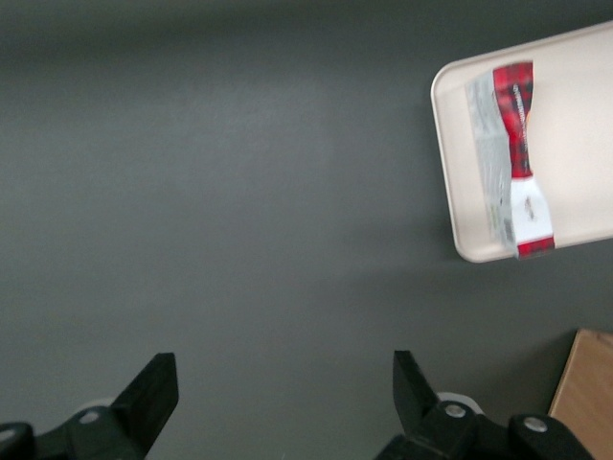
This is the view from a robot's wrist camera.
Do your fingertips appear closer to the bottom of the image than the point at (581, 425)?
no
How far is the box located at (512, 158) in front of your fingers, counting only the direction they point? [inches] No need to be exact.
about 11 inches
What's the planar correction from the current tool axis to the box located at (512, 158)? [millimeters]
252 millimeters to the right / 95 millimeters up
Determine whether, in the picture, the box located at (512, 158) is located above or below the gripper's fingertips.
above
